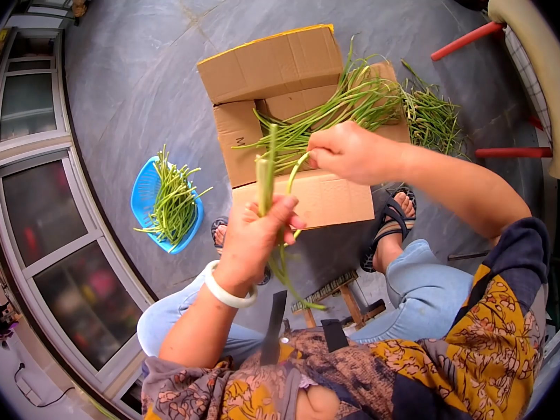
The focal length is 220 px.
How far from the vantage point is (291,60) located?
389mm

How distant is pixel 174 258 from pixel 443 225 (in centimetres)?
101.2

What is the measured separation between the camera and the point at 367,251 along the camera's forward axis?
23.20 inches

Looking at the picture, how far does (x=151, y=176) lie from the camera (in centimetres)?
65.5

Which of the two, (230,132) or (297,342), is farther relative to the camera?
(230,132)

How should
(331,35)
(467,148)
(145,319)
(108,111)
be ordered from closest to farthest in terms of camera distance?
(145,319) < (331,35) < (467,148) < (108,111)

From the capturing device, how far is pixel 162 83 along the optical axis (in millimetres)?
583

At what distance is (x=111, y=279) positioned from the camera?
750 mm

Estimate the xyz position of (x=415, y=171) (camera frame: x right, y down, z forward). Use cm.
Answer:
(14.9, -4.1, 20.0)

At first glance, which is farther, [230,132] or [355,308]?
[355,308]

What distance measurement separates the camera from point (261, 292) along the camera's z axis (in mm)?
767

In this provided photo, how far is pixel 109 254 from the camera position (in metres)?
0.777

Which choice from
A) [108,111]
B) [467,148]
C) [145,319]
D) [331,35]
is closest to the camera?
[145,319]

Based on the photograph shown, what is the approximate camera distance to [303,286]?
700 mm

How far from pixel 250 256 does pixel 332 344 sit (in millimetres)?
174

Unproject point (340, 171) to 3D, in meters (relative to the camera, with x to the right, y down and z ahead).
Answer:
(0.069, -0.043, 0.235)

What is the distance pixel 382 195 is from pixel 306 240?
0.262 meters

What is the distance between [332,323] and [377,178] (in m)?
0.214

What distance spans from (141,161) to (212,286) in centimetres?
71.3

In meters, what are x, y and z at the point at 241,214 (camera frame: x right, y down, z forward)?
(-0.045, 0.006, 0.250)

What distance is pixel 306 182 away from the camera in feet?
1.607

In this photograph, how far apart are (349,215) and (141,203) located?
0.690 meters
